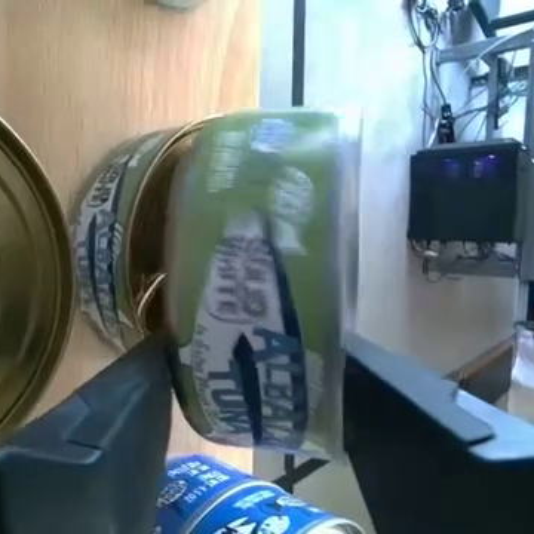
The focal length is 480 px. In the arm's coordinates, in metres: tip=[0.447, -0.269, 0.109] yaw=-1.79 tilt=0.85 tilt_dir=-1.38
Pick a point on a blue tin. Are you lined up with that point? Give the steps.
Blue tin: at (214, 502)
Where the gripper would land if lowered vertically: (112, 320)
Error right in the image ≈ 0.023 m
Error up in the image ≈ -0.058 m
Image right, in the arm's axes = (cos(yaw), sin(yaw)) = (cos(-1.79), sin(-1.79)) = (-0.217, -0.976)
Image up, in the arm's axes = (-sin(yaw), cos(yaw)) = (0.976, -0.217)
Move = error right * image right + error up * image up = 0.023 * (-0.217, -0.976) + (-0.058) * (0.976, -0.217) = (-0.062, -0.010) m
Goal = tip + move = (0.447, -0.269) + (-0.062, -0.010) = (0.385, -0.279) m
Length of the move = sqrt((-0.062)^2 + (-0.010)^2) = 0.063 m
Lined up (within 0.02 m)? 0.063 >= 0.02, so no
